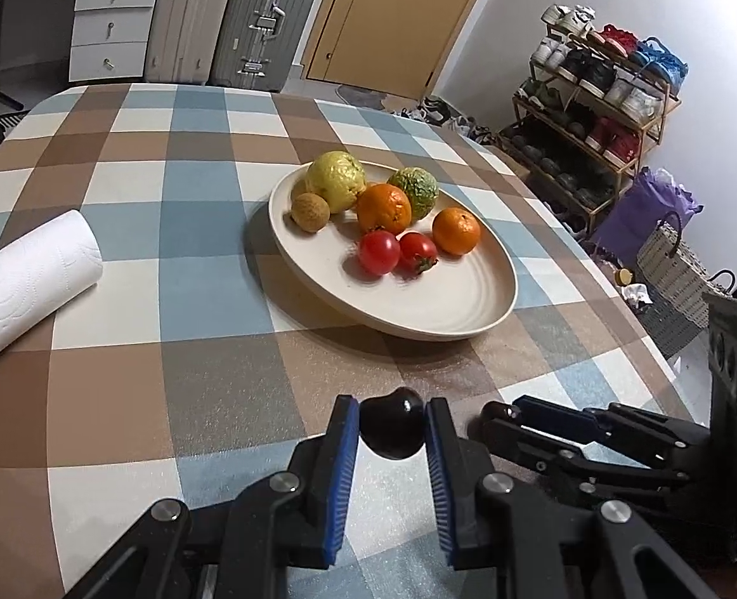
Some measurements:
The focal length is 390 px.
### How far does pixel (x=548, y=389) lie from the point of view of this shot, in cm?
about 25.8 cm

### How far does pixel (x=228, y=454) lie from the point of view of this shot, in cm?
about 16.0 cm

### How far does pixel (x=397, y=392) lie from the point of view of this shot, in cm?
about 13.1 cm

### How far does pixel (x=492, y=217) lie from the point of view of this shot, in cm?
about 41.9 cm

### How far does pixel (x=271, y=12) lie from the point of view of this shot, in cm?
about 124.0 cm

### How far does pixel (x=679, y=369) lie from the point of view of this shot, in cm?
about 128.5 cm

